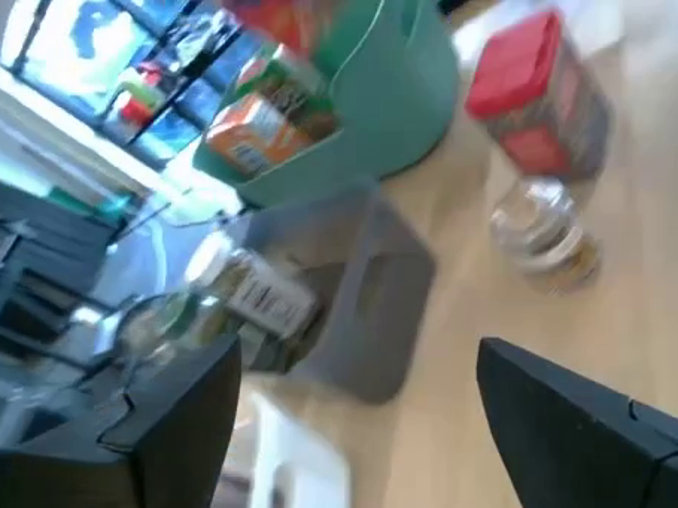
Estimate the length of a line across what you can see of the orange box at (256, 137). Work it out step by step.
Physical size ≈ 7.5 cm
Endpoints: (233, 164), (279, 112)
Apparent size = √((279 - 233)² + (164 - 112)²) = 69 px
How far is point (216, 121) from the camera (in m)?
0.497
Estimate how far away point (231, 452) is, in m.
0.342
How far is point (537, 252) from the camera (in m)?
0.246
